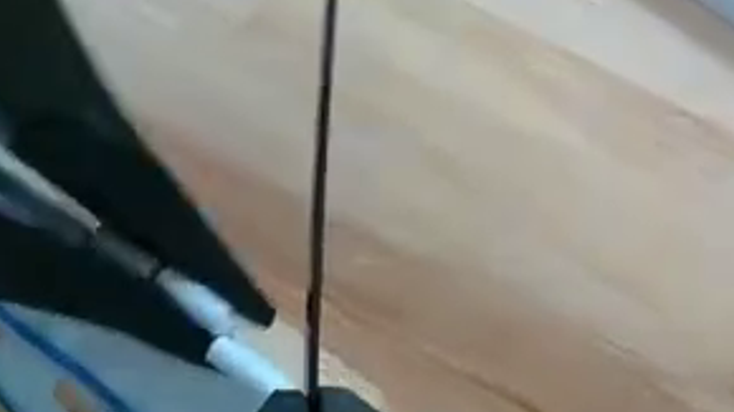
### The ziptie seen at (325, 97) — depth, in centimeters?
20

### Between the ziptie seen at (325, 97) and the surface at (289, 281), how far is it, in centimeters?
5

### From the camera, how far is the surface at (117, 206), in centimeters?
12

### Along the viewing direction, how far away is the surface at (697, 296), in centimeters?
18

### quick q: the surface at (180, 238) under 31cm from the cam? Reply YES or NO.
YES

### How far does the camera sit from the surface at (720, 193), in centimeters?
19

